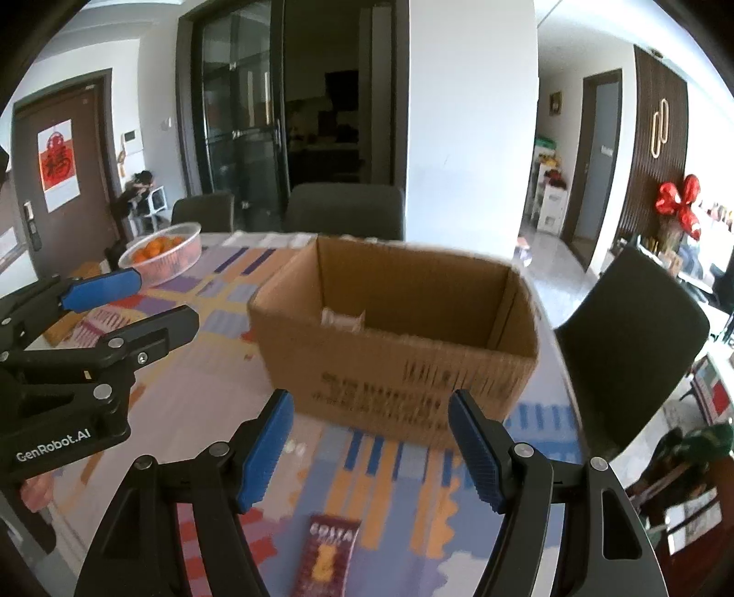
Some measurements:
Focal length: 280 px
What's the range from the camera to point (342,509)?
Roughly 22.0 centimetres from the viewpoint.

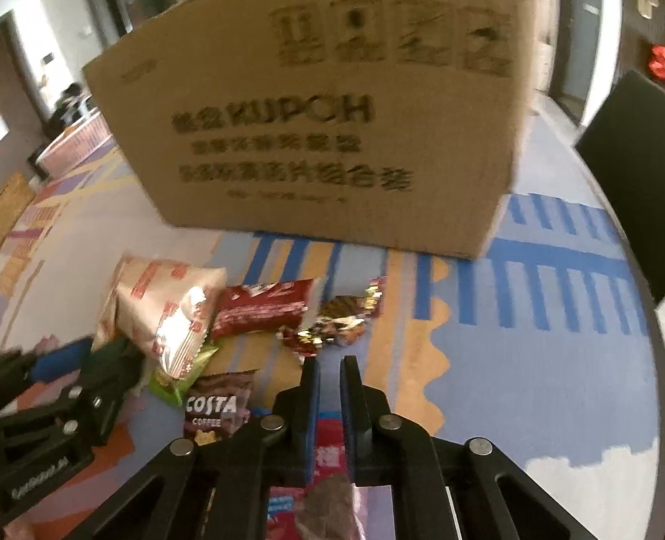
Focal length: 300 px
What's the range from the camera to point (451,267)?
Roughly 16.0 centimetres from the viewpoint.

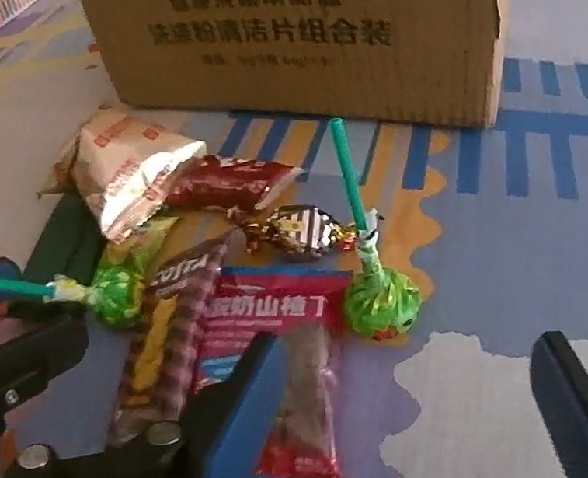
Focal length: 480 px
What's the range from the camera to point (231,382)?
Roughly 9.4 centimetres from the viewpoint.

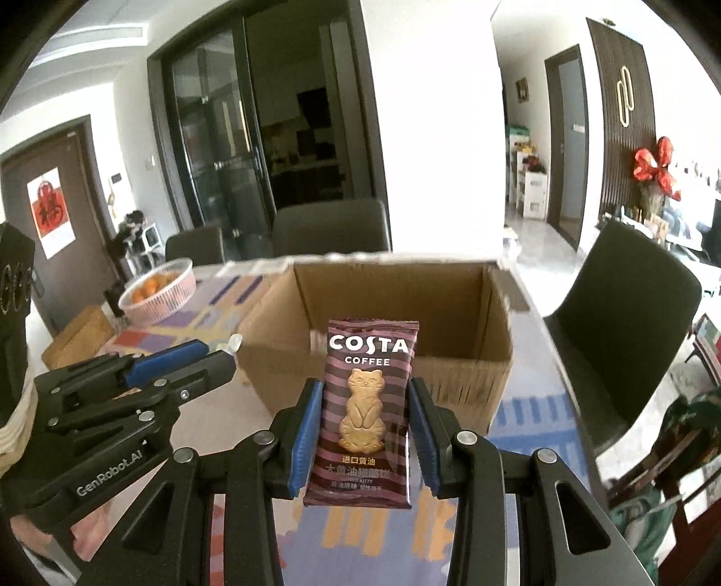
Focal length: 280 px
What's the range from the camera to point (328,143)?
Roughly 303.5 centimetres from the viewpoint.

